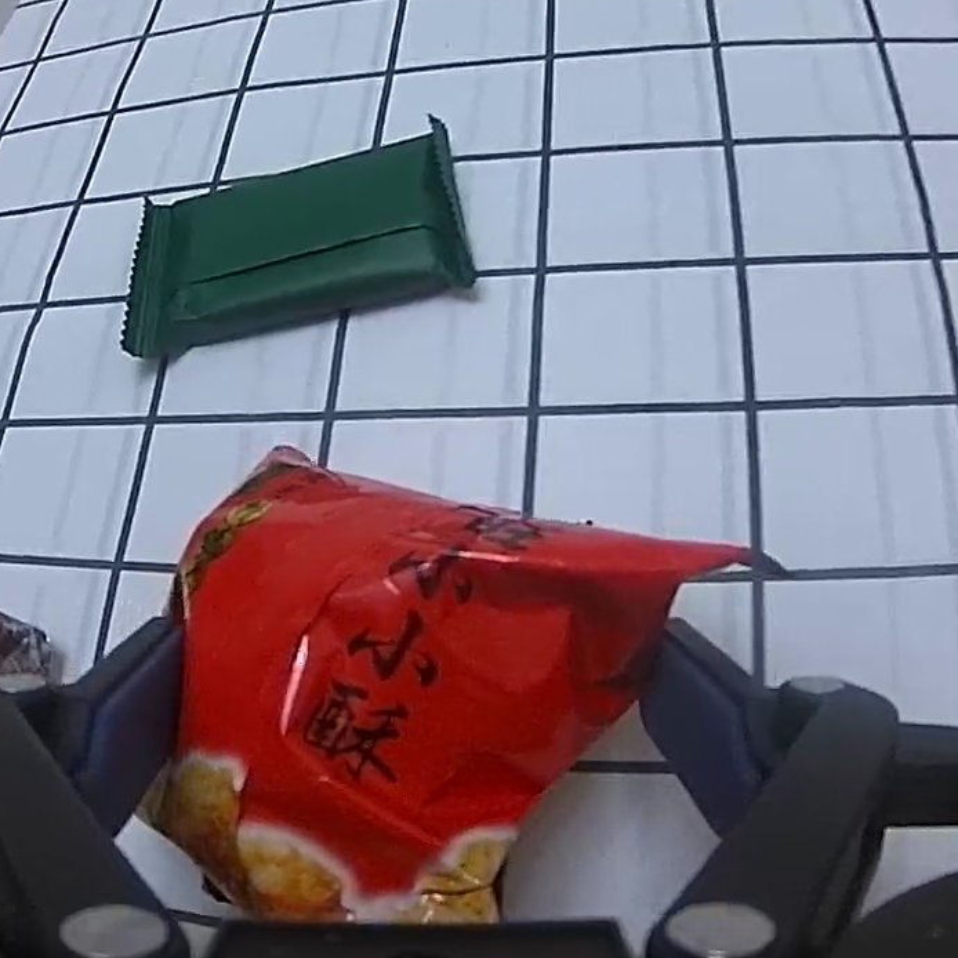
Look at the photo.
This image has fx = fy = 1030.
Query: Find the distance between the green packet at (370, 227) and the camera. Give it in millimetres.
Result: Around 251 mm
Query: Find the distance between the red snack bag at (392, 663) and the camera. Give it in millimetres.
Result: Around 122 mm
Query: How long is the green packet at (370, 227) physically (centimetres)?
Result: Around 8.8 cm
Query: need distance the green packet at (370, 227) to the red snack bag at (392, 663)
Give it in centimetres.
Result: Around 14.9 cm
